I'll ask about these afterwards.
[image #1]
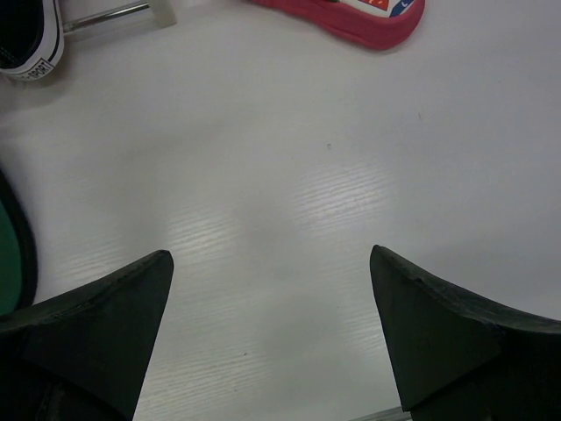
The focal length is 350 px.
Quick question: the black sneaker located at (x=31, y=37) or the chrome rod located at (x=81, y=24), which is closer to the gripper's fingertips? black sneaker
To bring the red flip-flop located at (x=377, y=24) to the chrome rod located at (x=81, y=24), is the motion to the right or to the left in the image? left
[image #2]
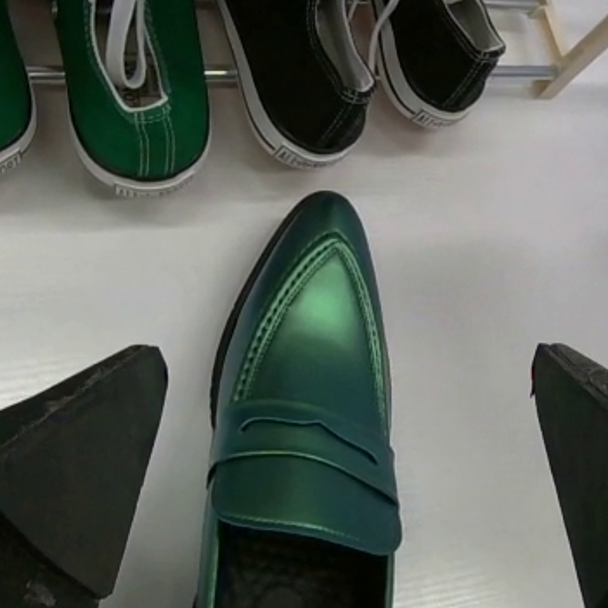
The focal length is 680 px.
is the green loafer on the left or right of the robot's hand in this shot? left
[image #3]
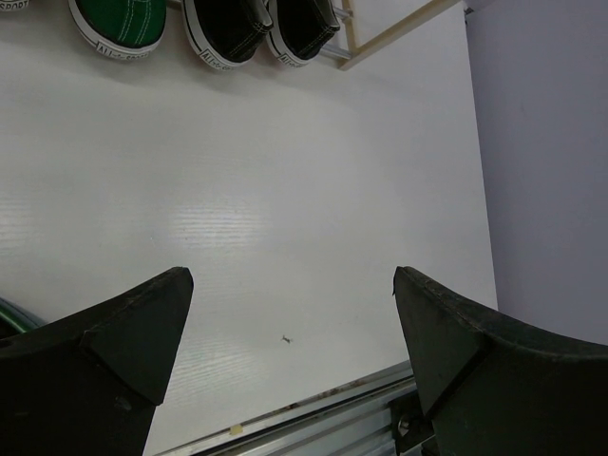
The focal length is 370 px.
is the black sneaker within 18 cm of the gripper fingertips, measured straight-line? no
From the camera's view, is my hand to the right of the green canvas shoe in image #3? yes
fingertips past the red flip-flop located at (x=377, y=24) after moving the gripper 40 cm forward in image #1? yes
